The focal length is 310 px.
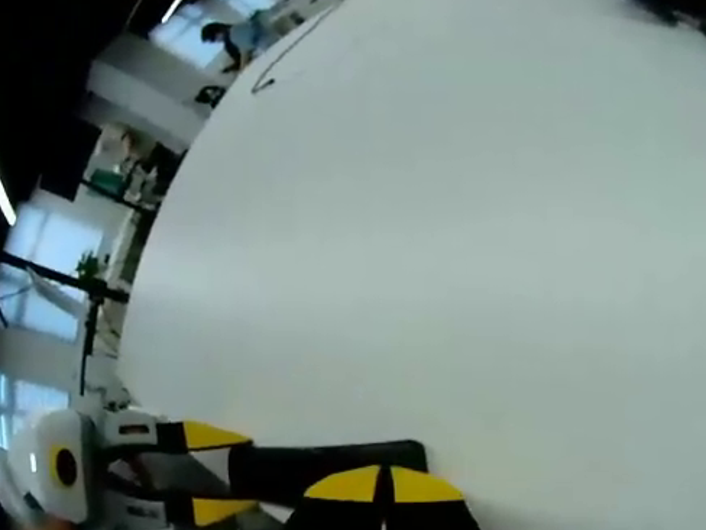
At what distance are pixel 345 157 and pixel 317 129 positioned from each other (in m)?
0.082

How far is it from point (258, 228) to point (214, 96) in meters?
3.479

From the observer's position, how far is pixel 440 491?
0.231 feet

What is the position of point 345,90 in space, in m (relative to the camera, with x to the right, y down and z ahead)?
(-0.013, -0.199, 0.306)

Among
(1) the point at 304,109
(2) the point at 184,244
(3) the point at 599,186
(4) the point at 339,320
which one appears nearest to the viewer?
(3) the point at 599,186

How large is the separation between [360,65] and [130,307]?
2.395 feet

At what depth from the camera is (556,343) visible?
0.336 ft

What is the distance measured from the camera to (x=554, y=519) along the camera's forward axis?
6.9 centimetres

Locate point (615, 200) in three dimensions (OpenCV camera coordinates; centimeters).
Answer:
(12.3, -3.9, 10.5)

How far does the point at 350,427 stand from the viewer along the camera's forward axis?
14.5 cm

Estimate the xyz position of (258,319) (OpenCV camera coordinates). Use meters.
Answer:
(-0.075, 0.040, 0.229)

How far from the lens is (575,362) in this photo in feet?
0.310

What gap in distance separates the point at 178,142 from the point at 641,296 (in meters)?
4.563

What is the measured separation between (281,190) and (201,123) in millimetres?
4152

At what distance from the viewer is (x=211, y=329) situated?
275 millimetres

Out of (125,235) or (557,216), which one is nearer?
(557,216)

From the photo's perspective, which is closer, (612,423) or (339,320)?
(612,423)

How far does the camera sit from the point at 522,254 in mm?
127

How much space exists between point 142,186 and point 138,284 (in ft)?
5.724

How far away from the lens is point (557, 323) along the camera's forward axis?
0.105 meters

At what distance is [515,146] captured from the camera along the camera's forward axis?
0.151m

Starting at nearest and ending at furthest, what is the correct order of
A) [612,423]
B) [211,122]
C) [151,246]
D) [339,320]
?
[612,423]
[339,320]
[151,246]
[211,122]
